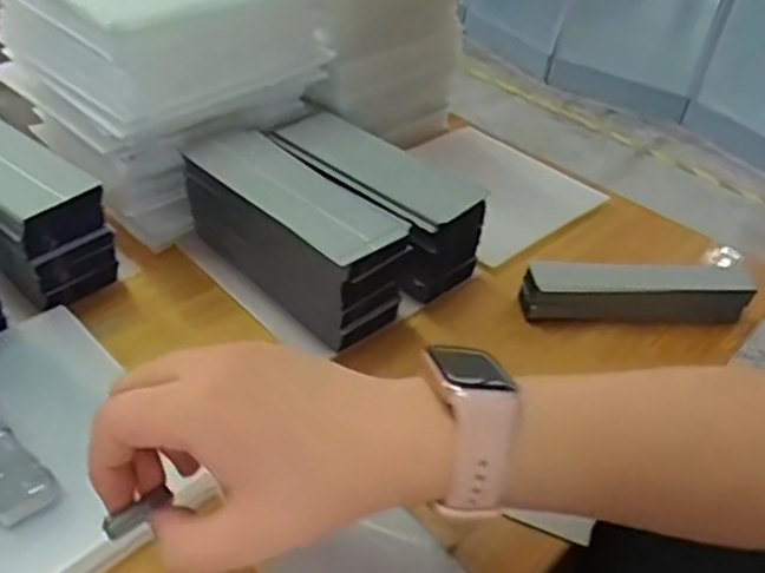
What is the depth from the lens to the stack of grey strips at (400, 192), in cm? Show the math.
Opposite edges: (318, 112), (462, 282)
Physical span across the line of sight ≈ 16.1 cm
Apparent span = √((462 − 318)² + (282 − 112)²) = 223 px
Focal length ≈ 720 px
Distance from the camera = focal length × physical span ÷ apparent span = 720 × 16.1 ÷ 223 = 52.0 cm
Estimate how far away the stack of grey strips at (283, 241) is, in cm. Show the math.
Opposite edges: (190, 146), (397, 316)
Physical span across the line of sight ≈ 17.9 cm
Apparent span = √((397 − 190)² + (316 − 146)²) = 268 px
Distance from the camera = focal length × physical span ÷ apparent span = 720 × 17.9 ÷ 268 = 48.1 cm
